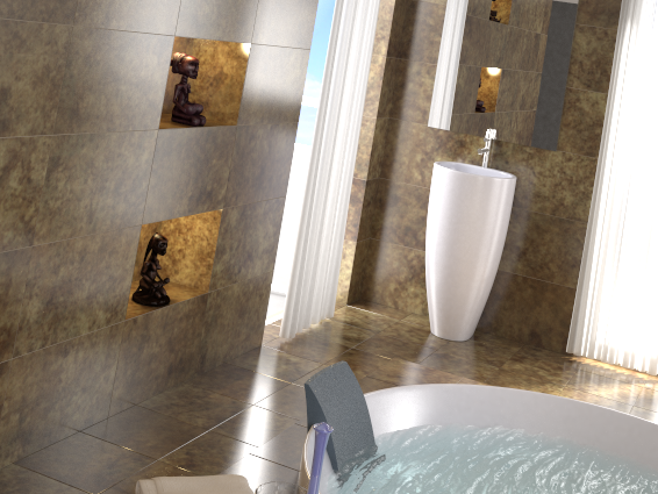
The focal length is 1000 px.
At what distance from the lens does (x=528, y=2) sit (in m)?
5.54

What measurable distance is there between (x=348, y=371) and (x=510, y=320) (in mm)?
2081

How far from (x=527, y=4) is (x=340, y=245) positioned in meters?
1.70

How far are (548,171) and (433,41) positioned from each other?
3.28 ft

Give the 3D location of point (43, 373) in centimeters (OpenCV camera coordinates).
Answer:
(-94, 39, 365)

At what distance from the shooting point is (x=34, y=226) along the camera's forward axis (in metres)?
3.39

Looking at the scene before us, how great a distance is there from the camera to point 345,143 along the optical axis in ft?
17.6

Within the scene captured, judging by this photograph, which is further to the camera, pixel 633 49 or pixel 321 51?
pixel 321 51

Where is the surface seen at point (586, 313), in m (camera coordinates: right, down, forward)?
(1.38, 0.35, 5.62)

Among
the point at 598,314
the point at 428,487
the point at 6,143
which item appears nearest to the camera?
the point at 6,143

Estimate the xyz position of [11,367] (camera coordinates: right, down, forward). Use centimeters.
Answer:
(-100, 36, 349)

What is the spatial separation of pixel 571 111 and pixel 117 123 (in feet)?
9.35

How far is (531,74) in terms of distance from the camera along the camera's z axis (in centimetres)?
559

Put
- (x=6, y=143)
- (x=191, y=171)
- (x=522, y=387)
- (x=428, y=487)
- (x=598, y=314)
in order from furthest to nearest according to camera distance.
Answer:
1. (x=598, y=314)
2. (x=522, y=387)
3. (x=191, y=171)
4. (x=428, y=487)
5. (x=6, y=143)

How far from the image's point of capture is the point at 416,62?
231 inches

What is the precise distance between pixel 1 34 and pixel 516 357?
3448 mm

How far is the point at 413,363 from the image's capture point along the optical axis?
15.8ft

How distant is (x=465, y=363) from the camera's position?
5345mm

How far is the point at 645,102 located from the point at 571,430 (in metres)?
1.90

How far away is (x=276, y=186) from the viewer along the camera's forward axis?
4.87 metres

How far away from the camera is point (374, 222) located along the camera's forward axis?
241 inches

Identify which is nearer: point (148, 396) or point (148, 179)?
point (148, 179)
